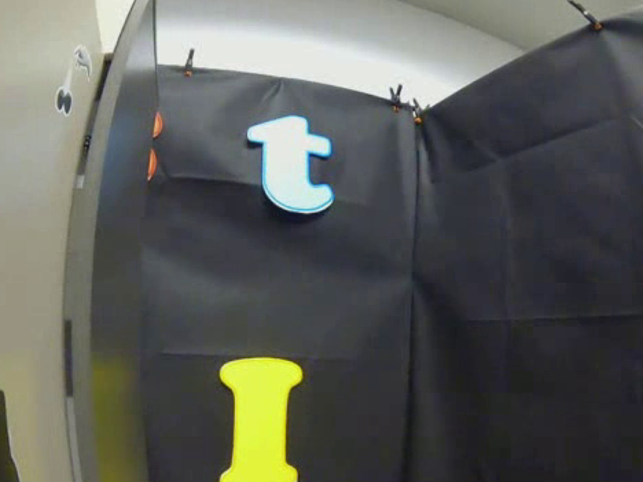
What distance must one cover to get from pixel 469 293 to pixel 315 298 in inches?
12.16

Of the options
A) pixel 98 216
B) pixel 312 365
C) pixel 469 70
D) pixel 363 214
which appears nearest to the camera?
pixel 98 216

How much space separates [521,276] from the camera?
723mm

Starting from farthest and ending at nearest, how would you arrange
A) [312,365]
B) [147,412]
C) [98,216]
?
[312,365]
[147,412]
[98,216]

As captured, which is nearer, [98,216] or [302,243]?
[98,216]

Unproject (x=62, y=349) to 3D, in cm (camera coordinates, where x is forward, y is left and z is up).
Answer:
(27.4, 19.2, -8.1)

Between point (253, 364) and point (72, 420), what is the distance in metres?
0.531

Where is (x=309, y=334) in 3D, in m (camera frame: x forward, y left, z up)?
(0.845, 0.022, -0.208)

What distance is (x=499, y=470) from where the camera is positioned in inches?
24.76

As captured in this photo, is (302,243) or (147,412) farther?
(302,243)

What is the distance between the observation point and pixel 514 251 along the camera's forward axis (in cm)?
74.9

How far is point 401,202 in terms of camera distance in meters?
1.040

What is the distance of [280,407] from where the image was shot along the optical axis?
2.511ft

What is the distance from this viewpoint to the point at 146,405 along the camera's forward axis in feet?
2.166

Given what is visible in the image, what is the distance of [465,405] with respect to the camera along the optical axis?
2.480ft

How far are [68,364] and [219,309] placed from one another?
51.5cm

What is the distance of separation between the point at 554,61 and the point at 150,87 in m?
0.736

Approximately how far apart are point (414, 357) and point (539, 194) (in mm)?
474

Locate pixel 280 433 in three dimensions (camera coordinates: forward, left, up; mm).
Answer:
(746, 75, -407)

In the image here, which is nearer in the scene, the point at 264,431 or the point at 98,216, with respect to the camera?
the point at 98,216

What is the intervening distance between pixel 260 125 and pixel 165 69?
12.06 inches

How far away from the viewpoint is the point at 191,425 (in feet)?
2.238

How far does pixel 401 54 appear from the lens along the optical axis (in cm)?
129.9
